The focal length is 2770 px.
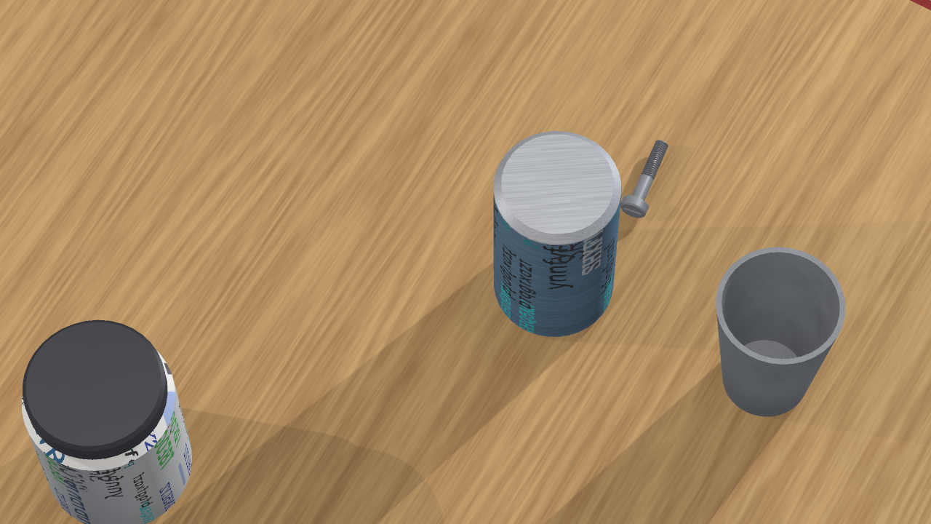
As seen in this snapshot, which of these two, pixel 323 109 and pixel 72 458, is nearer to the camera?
pixel 72 458

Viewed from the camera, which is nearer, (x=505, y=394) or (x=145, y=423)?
(x=145, y=423)

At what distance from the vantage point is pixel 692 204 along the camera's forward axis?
1554mm

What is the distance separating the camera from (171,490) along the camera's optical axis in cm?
145.6

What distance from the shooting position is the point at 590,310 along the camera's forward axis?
149.9 cm

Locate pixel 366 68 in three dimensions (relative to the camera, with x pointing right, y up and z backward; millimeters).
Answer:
(-57, 111, -1595)

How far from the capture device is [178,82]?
62.70 inches

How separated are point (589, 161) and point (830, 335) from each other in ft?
0.505

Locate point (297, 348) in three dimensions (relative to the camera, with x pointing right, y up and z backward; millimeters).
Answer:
(-92, -48, -1518)

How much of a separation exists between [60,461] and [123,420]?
4.1 cm

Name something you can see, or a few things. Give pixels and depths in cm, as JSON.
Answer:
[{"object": "cup", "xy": [777, 324], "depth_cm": 149.8}, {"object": "jar", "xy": [106, 423], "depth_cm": 137.9}]

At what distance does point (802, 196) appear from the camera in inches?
61.25

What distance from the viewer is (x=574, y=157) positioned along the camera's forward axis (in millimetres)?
1430

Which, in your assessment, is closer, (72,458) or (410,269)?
(72,458)

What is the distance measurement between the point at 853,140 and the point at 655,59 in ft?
0.403

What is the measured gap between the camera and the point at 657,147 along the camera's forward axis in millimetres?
1559

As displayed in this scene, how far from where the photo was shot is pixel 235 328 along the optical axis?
5.000ft

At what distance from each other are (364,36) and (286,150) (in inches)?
3.39
